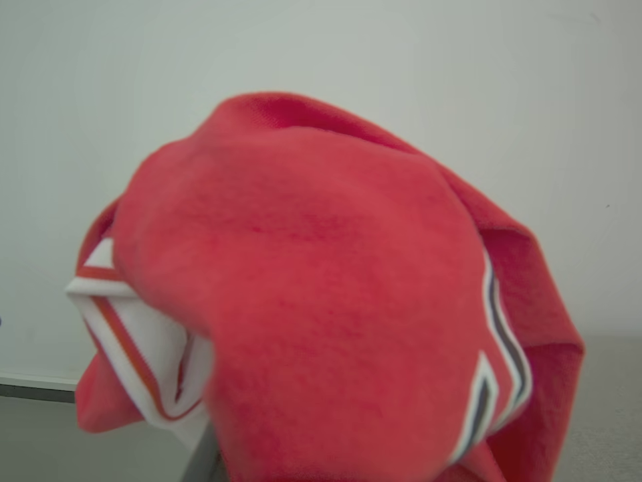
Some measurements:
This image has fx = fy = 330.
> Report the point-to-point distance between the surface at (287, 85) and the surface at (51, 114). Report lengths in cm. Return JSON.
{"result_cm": 42}
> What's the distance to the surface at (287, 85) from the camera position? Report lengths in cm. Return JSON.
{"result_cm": 54}
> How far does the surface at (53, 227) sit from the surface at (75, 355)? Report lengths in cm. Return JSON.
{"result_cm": 29}
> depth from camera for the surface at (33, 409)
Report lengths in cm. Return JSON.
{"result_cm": 72}
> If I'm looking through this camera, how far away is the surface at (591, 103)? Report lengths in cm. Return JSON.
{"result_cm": 53}
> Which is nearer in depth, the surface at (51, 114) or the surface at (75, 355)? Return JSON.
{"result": "surface at (51, 114)"}
